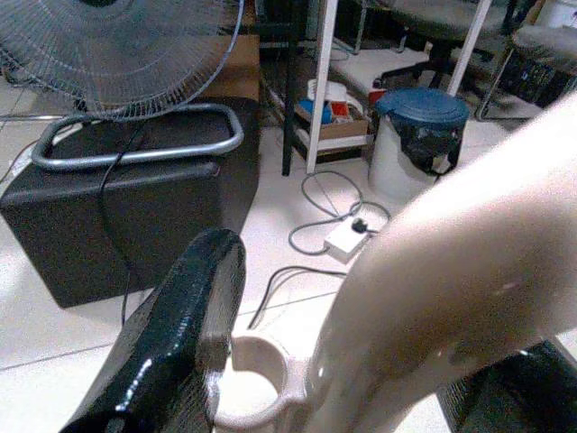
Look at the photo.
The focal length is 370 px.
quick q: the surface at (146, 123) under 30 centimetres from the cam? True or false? false
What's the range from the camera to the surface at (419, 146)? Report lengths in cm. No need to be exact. 100
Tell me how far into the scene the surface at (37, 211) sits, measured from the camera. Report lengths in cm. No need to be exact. 63
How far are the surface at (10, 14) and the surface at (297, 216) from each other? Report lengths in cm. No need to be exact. 75
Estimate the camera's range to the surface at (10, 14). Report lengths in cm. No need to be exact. 56
